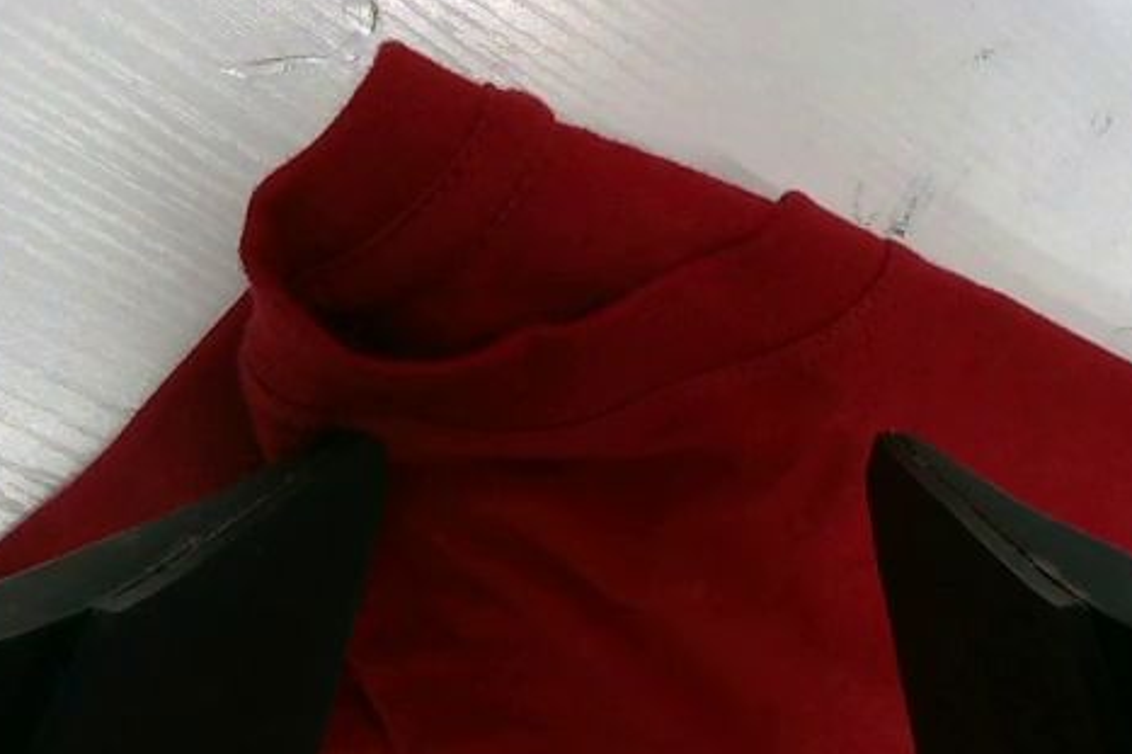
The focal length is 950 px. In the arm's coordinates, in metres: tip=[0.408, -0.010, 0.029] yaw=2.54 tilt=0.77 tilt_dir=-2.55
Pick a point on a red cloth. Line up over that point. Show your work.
Red cloth: at (629, 369)
Spot straight below the gripper: (613, 444)
Offset right in the picture ≈ 0.002 m
Offset up in the picture ≈ 0.013 m
Picture right, in the arm's axes = (cos(yaw), sin(yaw)) = (cos(2.54), sin(2.54)) = (-0.824, 0.566)
Picture up, in the arm's axes = (-sin(yaw), cos(yaw)) = (-0.566, -0.824)
Move = offset right × picture right + offset up × picture up = 0.002 × (-0.824, 0.566) + 0.013 × (-0.566, -0.824) = (-0.009, -0.010) m
Target = tip + move = (0.408, -0.010) + (-0.009, -0.010) = (0.399, -0.020) m
Distance to move = √((-0.009)² + (-0.010)²) = 0.013 m
Already lined up (within 0.02 m)? 0.013 < 0.02, so yes
